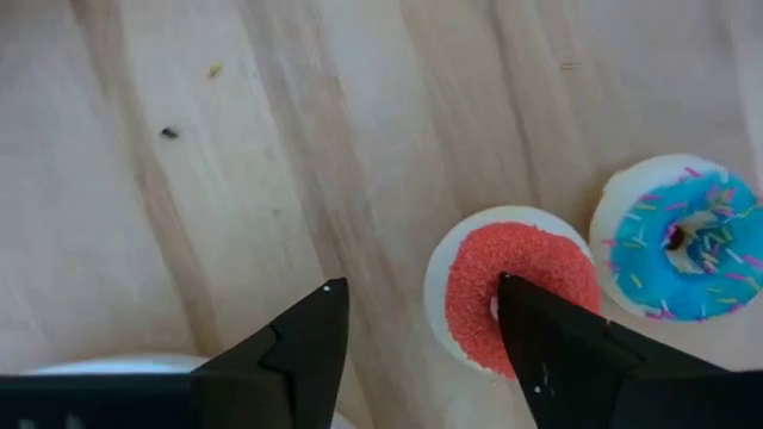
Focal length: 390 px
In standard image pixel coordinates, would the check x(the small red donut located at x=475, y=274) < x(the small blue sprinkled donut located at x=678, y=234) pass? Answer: yes
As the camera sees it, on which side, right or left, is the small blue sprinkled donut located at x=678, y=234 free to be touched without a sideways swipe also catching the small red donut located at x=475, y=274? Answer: right
